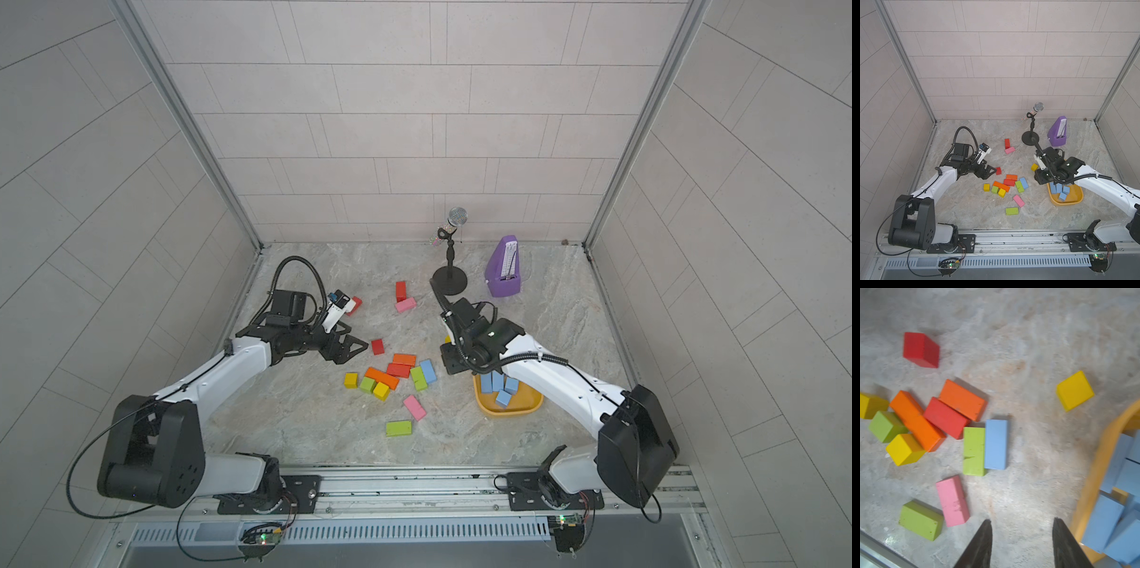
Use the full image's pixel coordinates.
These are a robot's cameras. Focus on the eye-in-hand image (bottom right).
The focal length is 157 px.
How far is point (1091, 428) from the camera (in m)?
0.198
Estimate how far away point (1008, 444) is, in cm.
21.6
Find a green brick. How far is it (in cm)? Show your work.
Pixel: (973, 450)
Edge pixels: (963, 451), (984, 451)
Size in the image = 984 - 963 = 21 px
True size ≈ 2.9 cm
Depth = focal length × true size / size in the image = 157 × 2.9 / 21 = 21.7 cm
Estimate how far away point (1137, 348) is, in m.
0.188
